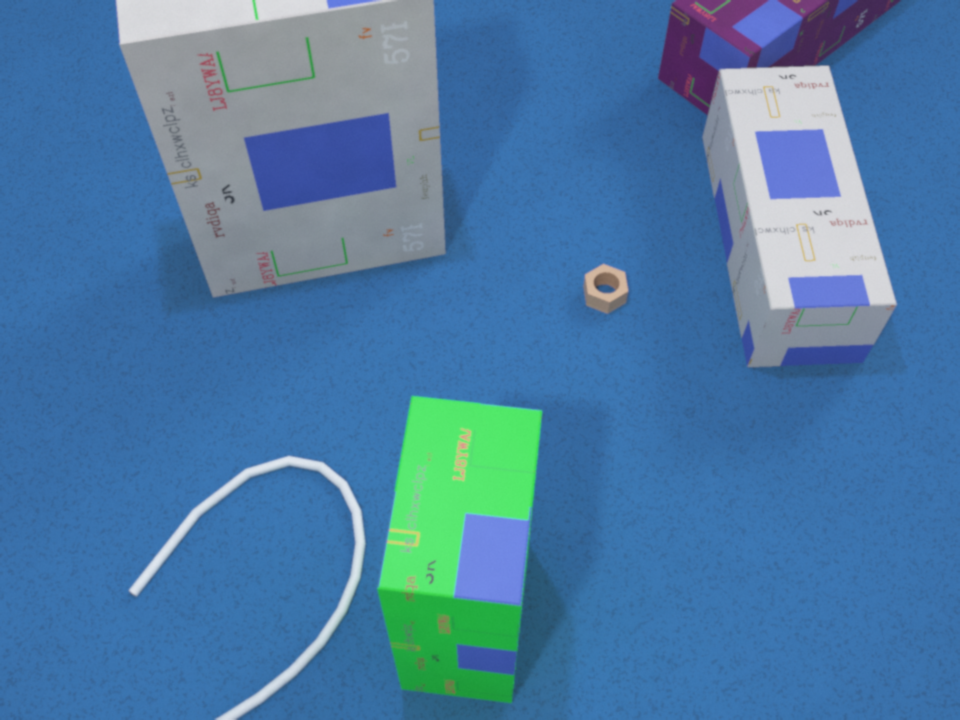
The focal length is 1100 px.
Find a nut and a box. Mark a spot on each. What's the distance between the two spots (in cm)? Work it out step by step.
Nut: at (606, 278), depth ≈ 71.4 cm
Box: at (794, 219), depth ≈ 66.3 cm
Difference in the image plane ≈ 11.2 cm
Depth difference = 71.4 - 66.3 = 5.1 cm
Total distance = sqrt(difference in the image plane^2 + depth difference^2) = sqrt(11.2^2 + 5.1^2) = 12.3 cm
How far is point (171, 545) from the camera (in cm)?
62.2
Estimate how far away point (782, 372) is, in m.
0.685
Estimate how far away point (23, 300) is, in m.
0.714
